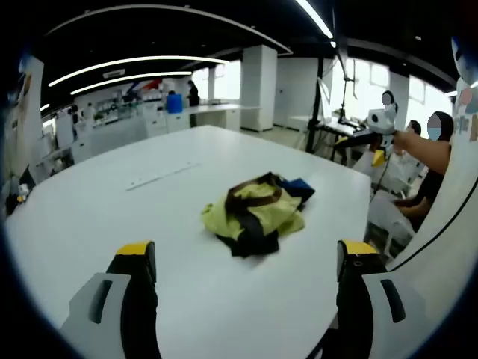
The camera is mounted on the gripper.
The pale strip — depth (inches)? Round it.
19in
Would you mind estimating how wide the crumpled garment is (inches)? Round it.
5in
How far is the table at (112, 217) located from the pale strip at (160, 176) (inches)? Round it.
9in
How far back from the lens is the table (inches)? Round it.
11in
